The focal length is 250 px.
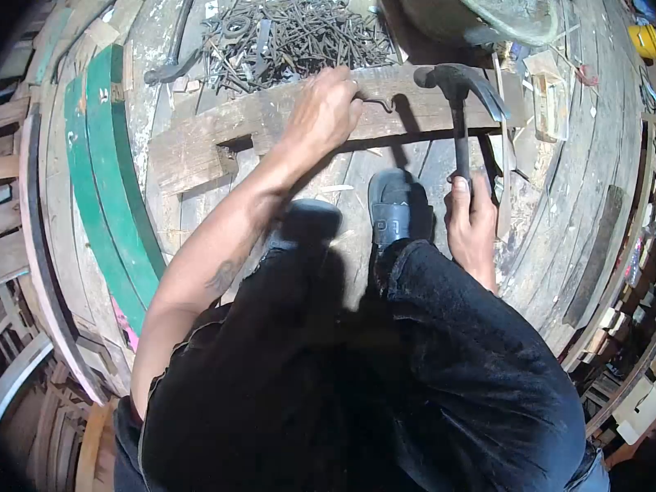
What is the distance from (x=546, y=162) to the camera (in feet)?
1.472

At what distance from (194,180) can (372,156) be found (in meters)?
0.319

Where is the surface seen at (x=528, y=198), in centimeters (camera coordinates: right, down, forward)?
(50.9, -12.7, 48.5)

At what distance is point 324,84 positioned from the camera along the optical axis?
25.3 centimetres

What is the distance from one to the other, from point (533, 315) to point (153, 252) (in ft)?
3.817

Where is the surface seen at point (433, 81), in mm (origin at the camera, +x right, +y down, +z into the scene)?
(116, -189, 223)

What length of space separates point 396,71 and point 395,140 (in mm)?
144

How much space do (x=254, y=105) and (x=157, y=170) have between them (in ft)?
0.675

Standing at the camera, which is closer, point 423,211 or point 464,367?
point 464,367

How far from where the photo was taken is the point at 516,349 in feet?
0.522

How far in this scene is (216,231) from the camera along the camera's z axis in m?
0.246

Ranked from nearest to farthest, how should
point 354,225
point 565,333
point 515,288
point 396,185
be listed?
1. point 396,185
2. point 354,225
3. point 515,288
4. point 565,333

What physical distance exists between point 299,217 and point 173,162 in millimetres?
247

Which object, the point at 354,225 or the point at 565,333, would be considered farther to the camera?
the point at 565,333

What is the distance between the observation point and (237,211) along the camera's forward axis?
0.252 m

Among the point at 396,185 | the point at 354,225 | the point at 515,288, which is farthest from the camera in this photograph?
the point at 515,288

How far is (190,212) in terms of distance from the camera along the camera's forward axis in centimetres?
46.6

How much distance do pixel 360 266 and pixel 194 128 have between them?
1.381ft

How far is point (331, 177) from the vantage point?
0.464 m

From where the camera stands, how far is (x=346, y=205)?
485 mm

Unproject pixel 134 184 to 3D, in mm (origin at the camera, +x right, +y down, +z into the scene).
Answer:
(-419, -135, 415)

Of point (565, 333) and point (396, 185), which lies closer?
point (396, 185)

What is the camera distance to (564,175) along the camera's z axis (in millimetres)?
465
